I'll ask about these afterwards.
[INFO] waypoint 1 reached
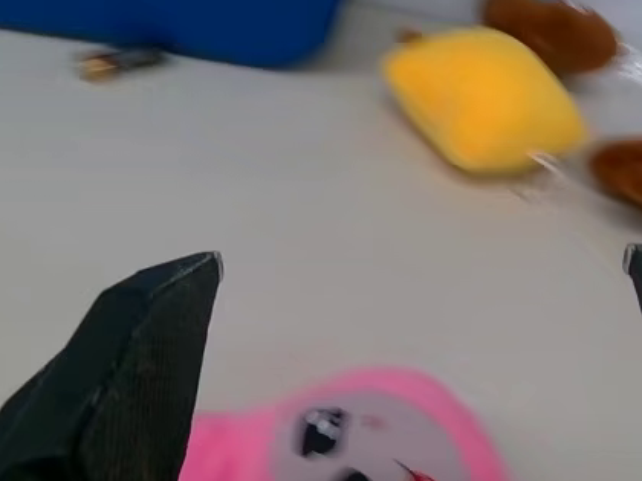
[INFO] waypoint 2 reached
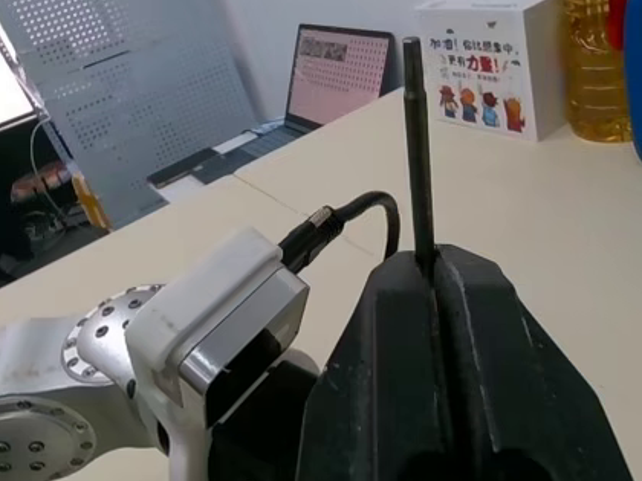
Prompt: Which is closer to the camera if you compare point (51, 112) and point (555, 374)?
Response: point (555, 374)

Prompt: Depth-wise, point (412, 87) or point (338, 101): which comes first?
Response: point (412, 87)

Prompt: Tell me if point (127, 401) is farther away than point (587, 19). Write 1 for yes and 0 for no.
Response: 0

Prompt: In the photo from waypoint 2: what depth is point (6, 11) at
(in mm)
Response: ~1334 mm

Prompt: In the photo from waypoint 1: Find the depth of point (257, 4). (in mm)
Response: ~328 mm

